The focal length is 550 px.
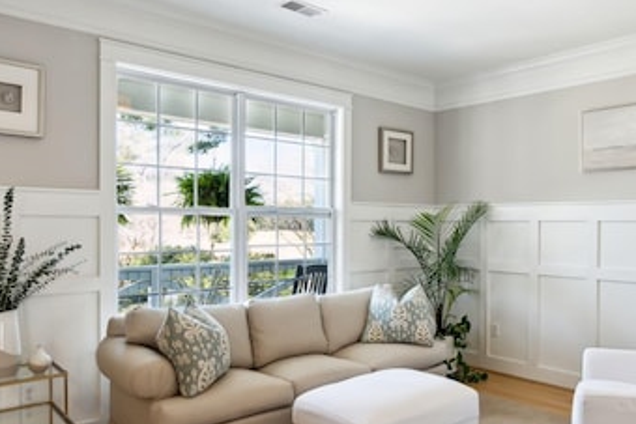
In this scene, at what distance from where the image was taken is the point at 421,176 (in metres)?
5.03

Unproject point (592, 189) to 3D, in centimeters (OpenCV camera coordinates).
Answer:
(205, -17, 385)

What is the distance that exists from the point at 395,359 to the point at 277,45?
2355 mm

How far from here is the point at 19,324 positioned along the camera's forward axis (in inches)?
124

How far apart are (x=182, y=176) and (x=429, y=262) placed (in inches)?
85.0

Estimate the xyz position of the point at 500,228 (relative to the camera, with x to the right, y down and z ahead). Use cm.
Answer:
(155, 14, 449)

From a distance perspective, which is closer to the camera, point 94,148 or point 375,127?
point 94,148

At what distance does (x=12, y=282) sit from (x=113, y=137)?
98 centimetres

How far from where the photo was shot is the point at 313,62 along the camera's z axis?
14.2ft

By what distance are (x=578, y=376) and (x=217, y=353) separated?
2.66m

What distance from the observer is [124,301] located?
142 inches

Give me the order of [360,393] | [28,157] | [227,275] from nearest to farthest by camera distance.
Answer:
[360,393], [28,157], [227,275]

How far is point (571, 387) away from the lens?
3900 mm

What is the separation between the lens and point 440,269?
4.53 meters

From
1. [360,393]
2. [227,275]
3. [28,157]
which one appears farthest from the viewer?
[227,275]

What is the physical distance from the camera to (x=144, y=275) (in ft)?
12.1

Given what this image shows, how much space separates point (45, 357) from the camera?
2.89 metres

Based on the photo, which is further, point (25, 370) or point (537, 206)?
point (537, 206)

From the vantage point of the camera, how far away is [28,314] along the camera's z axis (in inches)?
127

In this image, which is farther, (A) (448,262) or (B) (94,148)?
(A) (448,262)

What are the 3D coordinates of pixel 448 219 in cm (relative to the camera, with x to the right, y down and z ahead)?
(120, 7, 492)

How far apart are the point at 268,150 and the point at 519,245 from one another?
2.12 meters

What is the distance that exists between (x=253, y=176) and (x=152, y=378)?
70.7 inches
